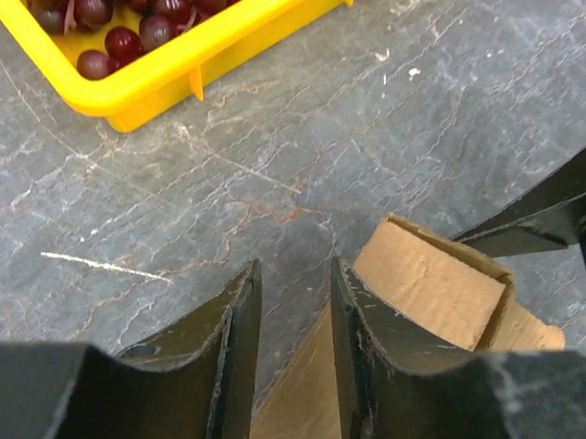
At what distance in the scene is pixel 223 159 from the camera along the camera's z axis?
0.835 ft

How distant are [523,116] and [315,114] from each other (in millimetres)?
151

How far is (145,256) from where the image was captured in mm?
233

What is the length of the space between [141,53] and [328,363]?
200mm

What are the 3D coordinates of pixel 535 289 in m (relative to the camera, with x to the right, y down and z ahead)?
(0.152, 0.044, 0.262)

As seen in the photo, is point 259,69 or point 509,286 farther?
point 259,69

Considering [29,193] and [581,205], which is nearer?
[581,205]

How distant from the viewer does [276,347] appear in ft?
0.756

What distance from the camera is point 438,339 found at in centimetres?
8.5

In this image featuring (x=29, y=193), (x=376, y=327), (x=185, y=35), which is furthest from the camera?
(x=29, y=193)

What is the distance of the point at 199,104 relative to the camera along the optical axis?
0.857 ft

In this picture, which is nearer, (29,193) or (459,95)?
(29,193)

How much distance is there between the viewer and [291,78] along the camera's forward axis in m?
0.276

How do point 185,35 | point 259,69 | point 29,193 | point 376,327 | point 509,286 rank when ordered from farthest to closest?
point 259,69 > point 29,193 > point 185,35 > point 509,286 > point 376,327

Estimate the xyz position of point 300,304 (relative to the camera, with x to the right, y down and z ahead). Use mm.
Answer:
(4, 48, 238)

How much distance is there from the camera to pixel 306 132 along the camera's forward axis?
267 mm

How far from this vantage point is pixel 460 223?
10.50 inches

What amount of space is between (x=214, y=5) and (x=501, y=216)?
0.621ft

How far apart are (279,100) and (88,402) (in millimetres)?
249

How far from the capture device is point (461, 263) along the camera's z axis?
0.489 feet

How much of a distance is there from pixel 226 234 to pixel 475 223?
0.512ft

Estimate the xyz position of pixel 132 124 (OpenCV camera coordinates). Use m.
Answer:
(-0.090, -0.053, 0.239)

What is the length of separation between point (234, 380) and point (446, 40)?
0.969 ft
